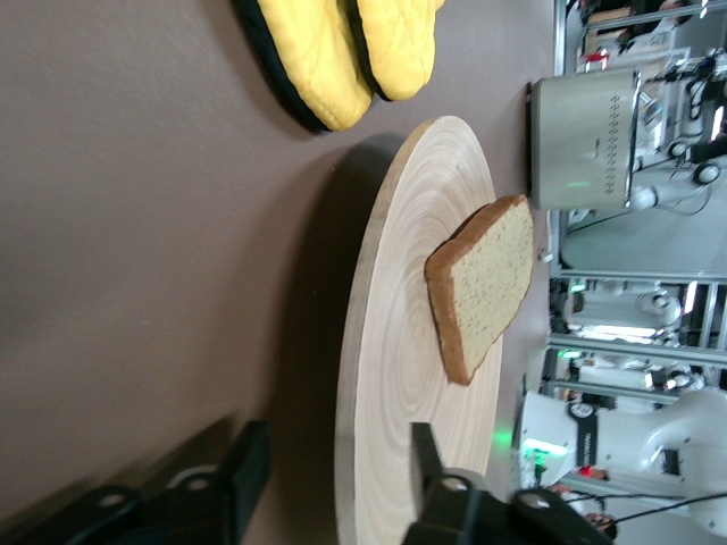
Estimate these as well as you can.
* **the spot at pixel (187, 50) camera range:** 13.8 centimeters
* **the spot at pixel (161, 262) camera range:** 13.3 centimeters
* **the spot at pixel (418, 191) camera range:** 22.1 centimeters
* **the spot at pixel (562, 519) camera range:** 9.9 centimeters
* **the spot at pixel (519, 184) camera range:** 78.4 centimeters
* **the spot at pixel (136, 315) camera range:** 12.6 centimeters
